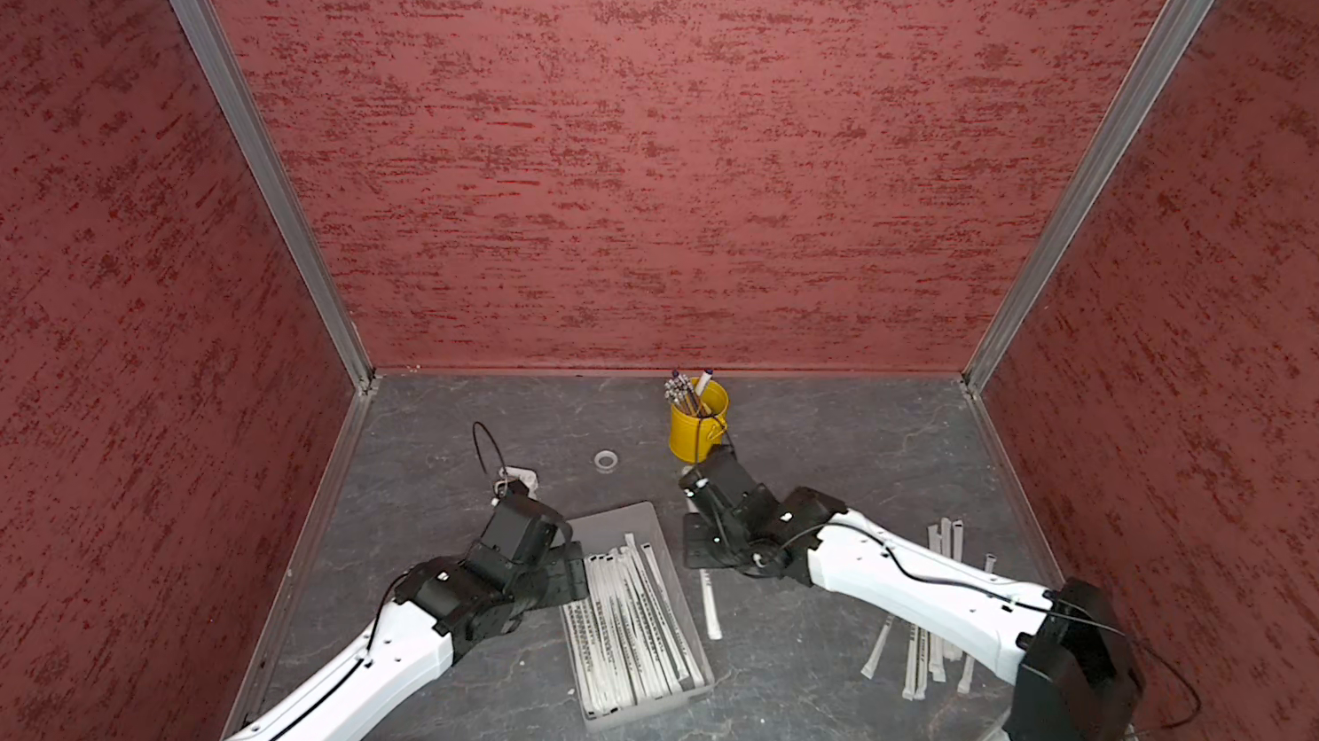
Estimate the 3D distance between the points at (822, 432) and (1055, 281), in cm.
44.1
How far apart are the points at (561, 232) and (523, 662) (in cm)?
65.3
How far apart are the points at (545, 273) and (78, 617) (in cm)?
75.3
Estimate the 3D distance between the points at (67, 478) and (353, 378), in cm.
64.0
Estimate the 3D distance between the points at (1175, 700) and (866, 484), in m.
0.475
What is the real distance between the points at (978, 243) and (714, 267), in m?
0.432
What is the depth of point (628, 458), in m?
1.117
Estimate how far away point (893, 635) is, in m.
0.911
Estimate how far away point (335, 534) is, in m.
1.015
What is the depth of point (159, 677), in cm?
75.1
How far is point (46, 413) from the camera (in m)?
0.606
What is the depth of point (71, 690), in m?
0.634
